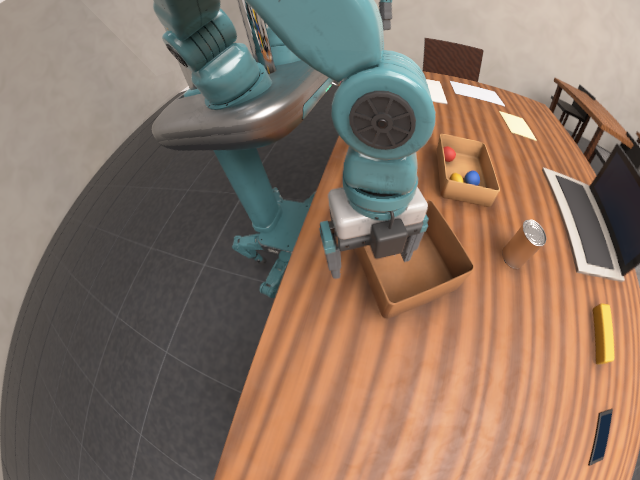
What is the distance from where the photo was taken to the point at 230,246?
1.455 meters

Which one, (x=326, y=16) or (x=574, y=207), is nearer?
(x=326, y=16)

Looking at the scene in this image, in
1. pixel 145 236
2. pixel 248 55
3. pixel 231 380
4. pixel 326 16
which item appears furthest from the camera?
pixel 145 236

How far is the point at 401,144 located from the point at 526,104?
1385mm

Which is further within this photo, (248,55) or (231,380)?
(231,380)

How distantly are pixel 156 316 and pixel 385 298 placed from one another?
1500mm

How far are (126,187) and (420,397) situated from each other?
10.331 ft

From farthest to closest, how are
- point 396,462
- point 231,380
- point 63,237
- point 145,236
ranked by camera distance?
point 63,237 > point 145,236 > point 231,380 > point 396,462

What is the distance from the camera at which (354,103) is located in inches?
4.97

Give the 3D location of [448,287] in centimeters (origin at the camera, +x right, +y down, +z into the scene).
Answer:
(21.1, 7.8, 35.5)

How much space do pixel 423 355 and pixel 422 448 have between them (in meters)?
0.165

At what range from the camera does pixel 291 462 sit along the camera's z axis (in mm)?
274

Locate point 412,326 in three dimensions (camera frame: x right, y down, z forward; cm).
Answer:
(16.0, 14.9, 38.0)

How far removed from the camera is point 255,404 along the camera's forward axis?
337 mm

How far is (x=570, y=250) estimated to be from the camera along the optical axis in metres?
0.384

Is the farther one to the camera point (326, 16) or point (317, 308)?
point (317, 308)

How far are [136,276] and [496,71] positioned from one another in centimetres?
419.6

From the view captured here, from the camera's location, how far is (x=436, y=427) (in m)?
0.276

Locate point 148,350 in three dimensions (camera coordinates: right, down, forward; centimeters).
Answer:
(-105.0, 67.6, 111.6)

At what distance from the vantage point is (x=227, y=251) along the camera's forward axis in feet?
4.715

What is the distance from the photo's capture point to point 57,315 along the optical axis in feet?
4.298

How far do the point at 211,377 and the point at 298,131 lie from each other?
2.040 metres

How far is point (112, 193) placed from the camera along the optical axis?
2.161 meters
